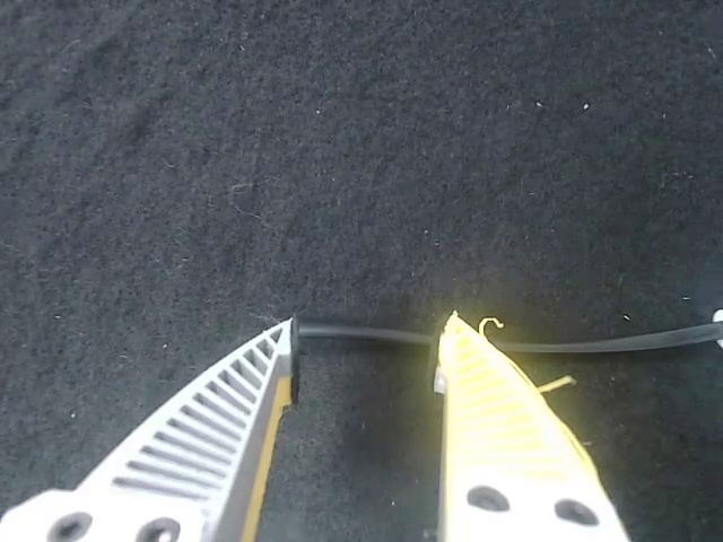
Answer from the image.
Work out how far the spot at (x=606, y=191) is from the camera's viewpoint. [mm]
164 millimeters
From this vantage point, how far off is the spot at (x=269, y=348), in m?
0.112 meters
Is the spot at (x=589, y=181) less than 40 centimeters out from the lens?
yes
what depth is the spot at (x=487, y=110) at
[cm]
17.1 centimeters
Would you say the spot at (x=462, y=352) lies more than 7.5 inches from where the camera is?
no
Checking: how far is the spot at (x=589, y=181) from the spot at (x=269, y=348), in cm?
11.7 centimeters
